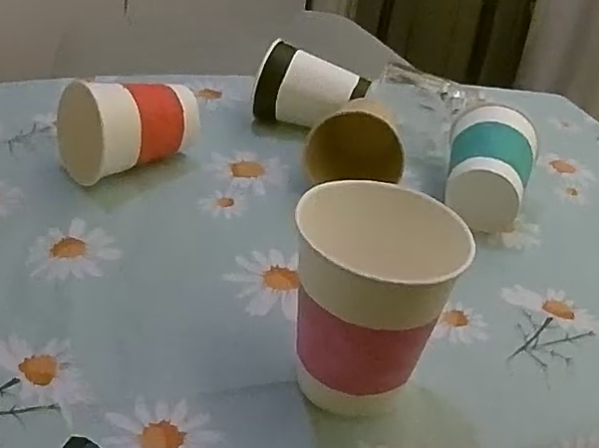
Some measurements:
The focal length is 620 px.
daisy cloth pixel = (8, 324)
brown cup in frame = YES
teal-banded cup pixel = (491, 164)
